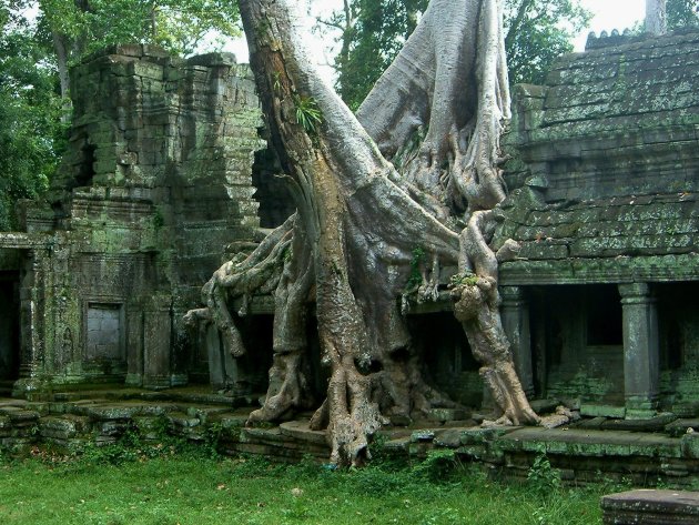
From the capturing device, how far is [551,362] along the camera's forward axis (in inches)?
487

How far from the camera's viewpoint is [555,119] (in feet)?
40.7

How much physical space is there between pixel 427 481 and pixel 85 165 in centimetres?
1042

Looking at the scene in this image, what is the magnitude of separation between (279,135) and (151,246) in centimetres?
599

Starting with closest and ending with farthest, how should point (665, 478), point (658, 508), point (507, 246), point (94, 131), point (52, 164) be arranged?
point (658, 508)
point (665, 478)
point (507, 246)
point (94, 131)
point (52, 164)

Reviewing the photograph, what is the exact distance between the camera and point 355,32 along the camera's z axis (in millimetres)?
24000

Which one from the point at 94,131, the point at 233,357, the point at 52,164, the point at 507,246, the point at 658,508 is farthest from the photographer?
the point at 52,164

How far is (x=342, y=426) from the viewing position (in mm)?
11906

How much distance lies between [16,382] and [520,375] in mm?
8655

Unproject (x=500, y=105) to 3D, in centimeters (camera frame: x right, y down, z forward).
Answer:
(191, -197, 1470)

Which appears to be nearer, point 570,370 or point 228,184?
point 570,370

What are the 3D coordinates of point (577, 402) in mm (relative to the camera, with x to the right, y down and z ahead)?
(2310, 1416, 11836)

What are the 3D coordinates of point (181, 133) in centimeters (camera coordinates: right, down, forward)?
(-266, -204, 1852)

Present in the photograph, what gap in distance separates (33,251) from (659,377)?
32.1ft

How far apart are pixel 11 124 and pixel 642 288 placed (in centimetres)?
1376

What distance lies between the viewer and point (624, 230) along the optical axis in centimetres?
1119

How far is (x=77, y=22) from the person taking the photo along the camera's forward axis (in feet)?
83.6

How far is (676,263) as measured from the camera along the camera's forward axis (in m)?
10.6

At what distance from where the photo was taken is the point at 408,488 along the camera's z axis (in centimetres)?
1045

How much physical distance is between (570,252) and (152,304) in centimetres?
754

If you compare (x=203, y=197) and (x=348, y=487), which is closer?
(x=348, y=487)

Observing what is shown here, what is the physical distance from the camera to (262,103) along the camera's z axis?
1301cm

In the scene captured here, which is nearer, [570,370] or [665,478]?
[665,478]
